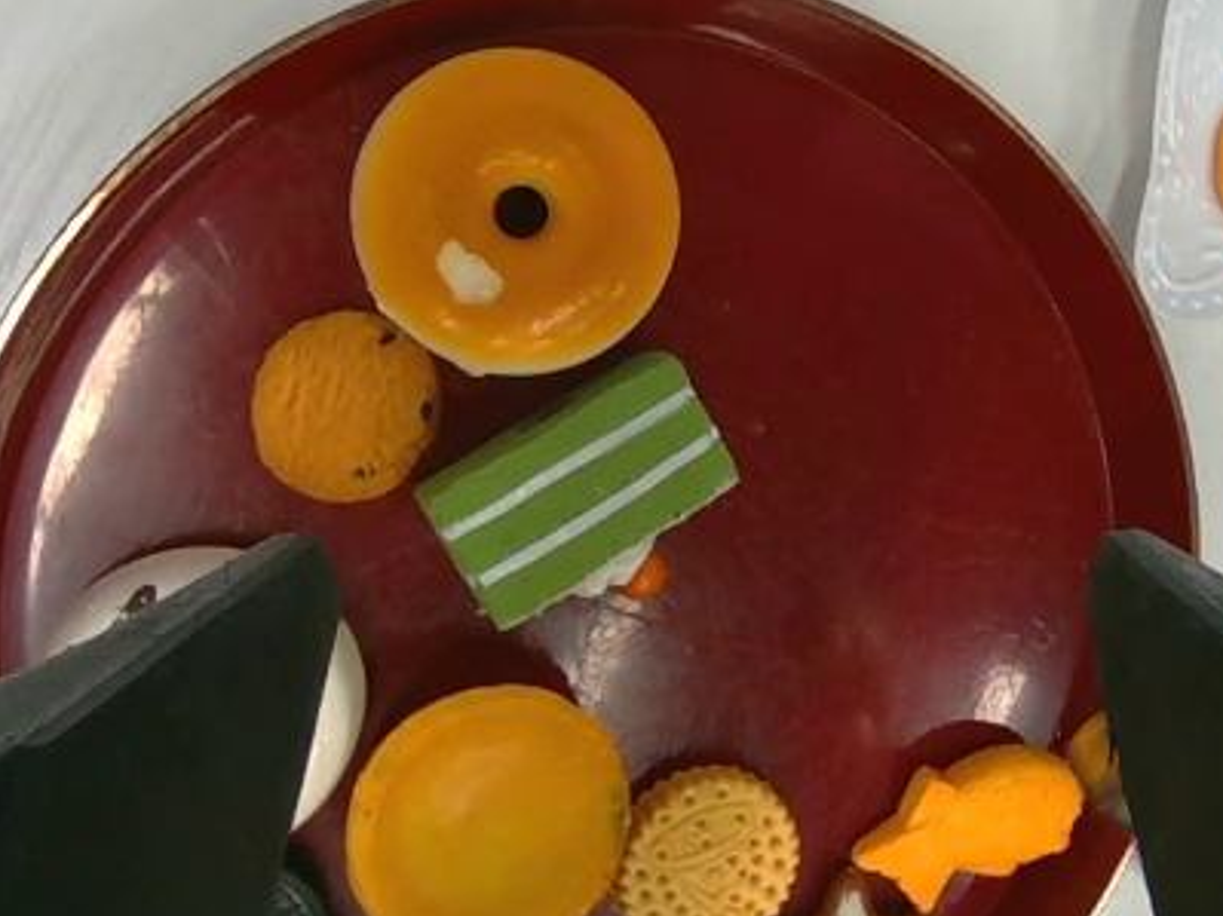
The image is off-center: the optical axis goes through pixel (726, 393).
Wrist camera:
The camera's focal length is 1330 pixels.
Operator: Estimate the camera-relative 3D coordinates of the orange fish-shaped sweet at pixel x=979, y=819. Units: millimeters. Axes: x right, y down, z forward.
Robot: (65, 113, 346)
